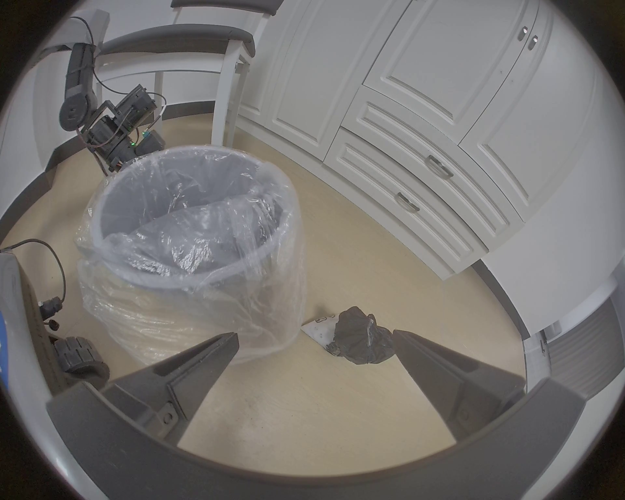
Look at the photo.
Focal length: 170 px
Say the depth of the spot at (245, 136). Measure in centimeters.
81.0 centimeters
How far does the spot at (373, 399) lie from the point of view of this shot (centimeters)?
29.5 centimeters
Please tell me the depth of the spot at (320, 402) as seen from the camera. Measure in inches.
10.4 inches
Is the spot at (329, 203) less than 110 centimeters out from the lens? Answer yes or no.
Yes
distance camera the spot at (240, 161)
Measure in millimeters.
229 millimeters
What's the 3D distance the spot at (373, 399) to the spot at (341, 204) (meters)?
0.685 meters
